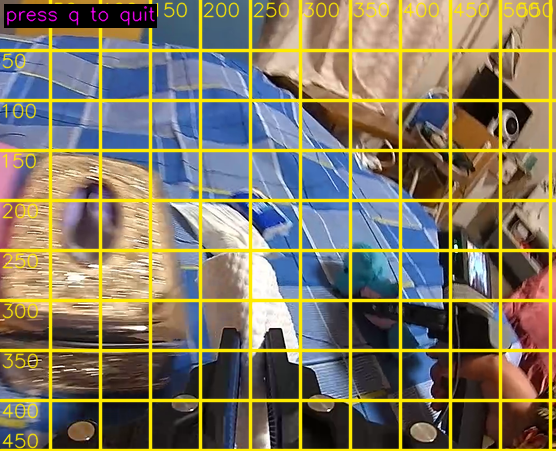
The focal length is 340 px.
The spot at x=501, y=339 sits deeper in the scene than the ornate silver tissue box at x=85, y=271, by 7.6 centimeters.
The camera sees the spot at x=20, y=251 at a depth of 14.7 centimeters.
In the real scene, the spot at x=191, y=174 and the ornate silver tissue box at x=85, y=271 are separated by 32.1 centimeters, point to point.
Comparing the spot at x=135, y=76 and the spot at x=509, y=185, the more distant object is the spot at x=509, y=185.
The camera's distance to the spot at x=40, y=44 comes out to 53.9 centimeters.
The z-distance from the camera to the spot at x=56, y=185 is 19.6 centimeters.
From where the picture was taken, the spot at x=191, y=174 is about 46.6 centimeters away.
